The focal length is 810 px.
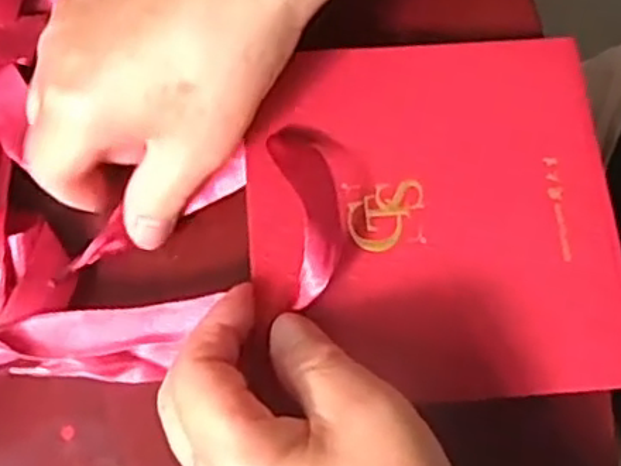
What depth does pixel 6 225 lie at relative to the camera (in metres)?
0.32

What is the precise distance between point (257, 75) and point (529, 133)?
0.11 metres

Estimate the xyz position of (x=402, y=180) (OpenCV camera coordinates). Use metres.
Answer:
(0.036, -0.021, 0.310)

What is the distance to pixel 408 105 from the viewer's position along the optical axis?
0.32m

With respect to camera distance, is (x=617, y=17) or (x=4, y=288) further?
(x=617, y=17)

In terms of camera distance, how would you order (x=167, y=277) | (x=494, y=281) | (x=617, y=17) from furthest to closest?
1. (x=617, y=17)
2. (x=167, y=277)
3. (x=494, y=281)

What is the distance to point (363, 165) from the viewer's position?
12.25 inches

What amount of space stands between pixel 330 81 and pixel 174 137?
0.07 meters

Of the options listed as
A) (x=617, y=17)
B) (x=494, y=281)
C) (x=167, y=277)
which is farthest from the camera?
(x=617, y=17)

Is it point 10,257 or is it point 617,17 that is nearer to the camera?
point 10,257

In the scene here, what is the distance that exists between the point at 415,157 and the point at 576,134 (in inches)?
2.55

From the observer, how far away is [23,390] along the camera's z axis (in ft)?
1.05

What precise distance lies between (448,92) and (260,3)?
0.09 m

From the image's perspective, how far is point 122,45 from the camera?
264 millimetres

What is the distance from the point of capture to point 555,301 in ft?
0.97

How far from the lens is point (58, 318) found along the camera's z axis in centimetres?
31.0

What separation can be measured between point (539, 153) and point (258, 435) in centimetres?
15.5

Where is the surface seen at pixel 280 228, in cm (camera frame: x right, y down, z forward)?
(-1.1, -0.2, 29.4)

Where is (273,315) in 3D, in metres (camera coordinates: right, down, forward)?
(-0.013, 0.028, 0.288)

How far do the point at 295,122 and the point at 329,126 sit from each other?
0.52 inches

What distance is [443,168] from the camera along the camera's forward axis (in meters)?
0.31

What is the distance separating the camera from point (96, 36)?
0.27 metres

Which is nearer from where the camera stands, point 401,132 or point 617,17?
point 401,132
